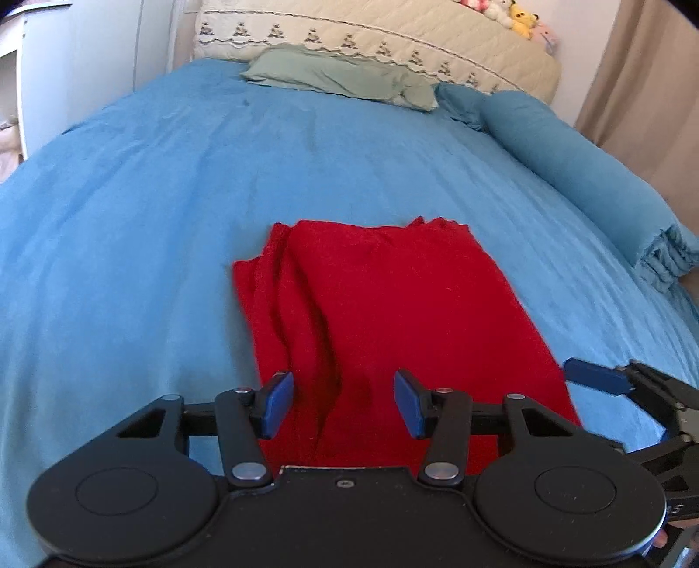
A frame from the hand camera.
closer to camera (the spot at pixel (417, 352) vs the spot at pixel (511, 81)) = the spot at pixel (417, 352)
est. distance the spot at pixel (517, 260) to the spot at pixel (543, 150) = 0.631 m
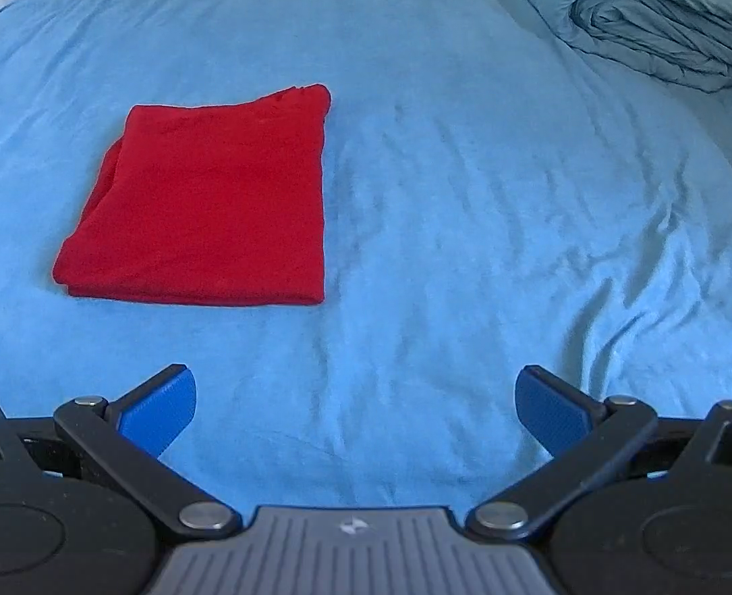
closer to camera (the spot at pixel (241, 398) vs the spot at pixel (271, 277)) = the spot at pixel (241, 398)
est. distance the spot at pixel (287, 430) to the spot at pixel (7, 348) = 0.269 m
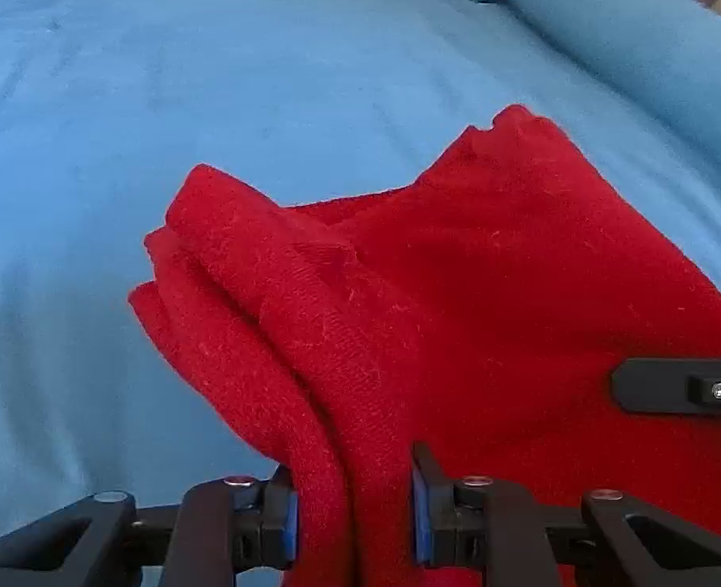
closer to camera (the spot at pixel (20, 495) vs the spot at pixel (407, 155)) = the spot at pixel (20, 495)
est. distance the spot at pixel (588, 7) to the spot at pixel (513, 528) = 1.001 m
